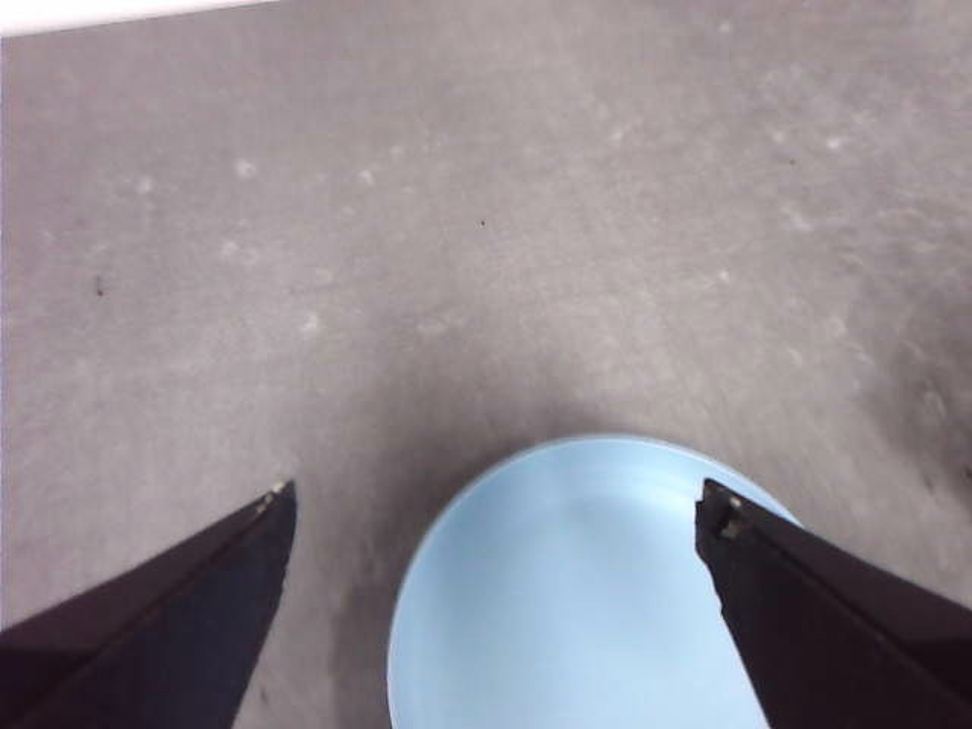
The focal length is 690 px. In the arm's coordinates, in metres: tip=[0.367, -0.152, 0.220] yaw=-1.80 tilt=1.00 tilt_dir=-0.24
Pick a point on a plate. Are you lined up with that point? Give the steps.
Plate: at (593, 608)
Spot straight below the gripper: (488, 711)
Offset right in the image: about 0.048 m
Offset up in the image: about 0.042 m
Image right, in the arm's axes = (cos(yaw), sin(yaw)) = (cos(-1.80), sin(-1.80)) = (-0.227, -0.974)
Image up, in the arm's axes = (-sin(yaw), cos(yaw)) = (0.974, -0.227)
Move = offset right * image right + offset up * image up = 0.048 * (-0.227, -0.974) + 0.042 * (0.974, -0.227) = (0.030, -0.056) m
Goal = tip + move = (0.367, -0.152) + (0.030, -0.056) = (0.397, -0.208) m
Distance to move = sqrt(0.030^2 + (-0.056)^2) = 0.064 m
Lined up (within 0.02 m)? 0.064 >= 0.02, so no
